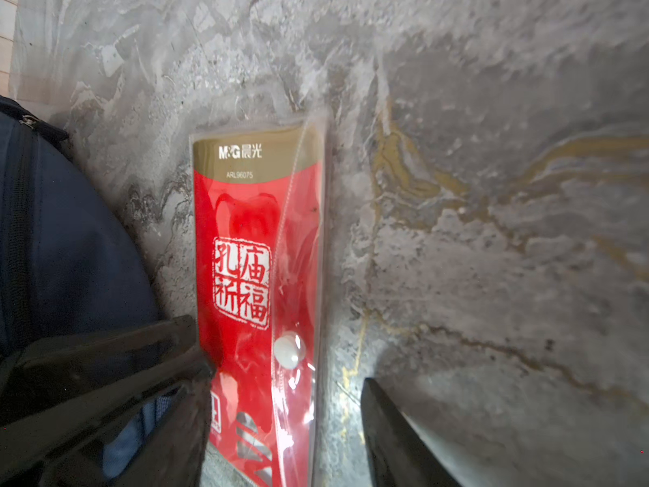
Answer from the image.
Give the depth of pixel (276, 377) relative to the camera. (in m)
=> 0.117
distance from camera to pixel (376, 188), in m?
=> 0.093
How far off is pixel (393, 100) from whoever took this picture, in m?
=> 0.087
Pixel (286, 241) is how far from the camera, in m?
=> 0.106
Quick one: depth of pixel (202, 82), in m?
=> 0.128
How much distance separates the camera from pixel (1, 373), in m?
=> 0.103
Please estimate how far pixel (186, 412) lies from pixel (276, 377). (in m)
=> 0.049
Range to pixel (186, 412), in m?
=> 0.072
